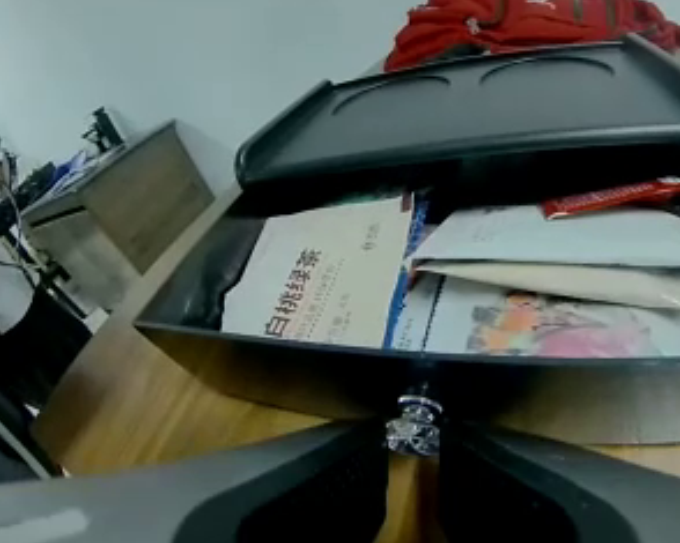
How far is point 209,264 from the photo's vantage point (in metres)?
0.174

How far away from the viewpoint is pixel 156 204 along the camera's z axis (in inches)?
50.00

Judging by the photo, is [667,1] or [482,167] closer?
[482,167]

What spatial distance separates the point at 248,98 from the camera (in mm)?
1101

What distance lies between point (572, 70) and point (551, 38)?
0.363 meters

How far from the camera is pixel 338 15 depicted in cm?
80.9

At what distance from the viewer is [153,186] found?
1.252m

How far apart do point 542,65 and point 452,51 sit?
324mm

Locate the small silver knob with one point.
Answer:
(410, 426)

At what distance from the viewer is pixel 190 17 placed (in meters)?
0.958

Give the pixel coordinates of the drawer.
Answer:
(604, 396)

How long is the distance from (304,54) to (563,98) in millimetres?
987

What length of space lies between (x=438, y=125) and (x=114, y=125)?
5.777 feet

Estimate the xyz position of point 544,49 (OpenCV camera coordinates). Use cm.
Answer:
(13.8, -15.9, 19.2)

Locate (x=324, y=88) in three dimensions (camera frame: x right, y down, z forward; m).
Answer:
(-0.016, -0.144, 0.260)

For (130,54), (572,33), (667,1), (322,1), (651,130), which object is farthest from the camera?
(130,54)

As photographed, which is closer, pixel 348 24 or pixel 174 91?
pixel 348 24

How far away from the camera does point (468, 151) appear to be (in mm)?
135

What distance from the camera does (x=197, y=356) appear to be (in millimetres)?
151
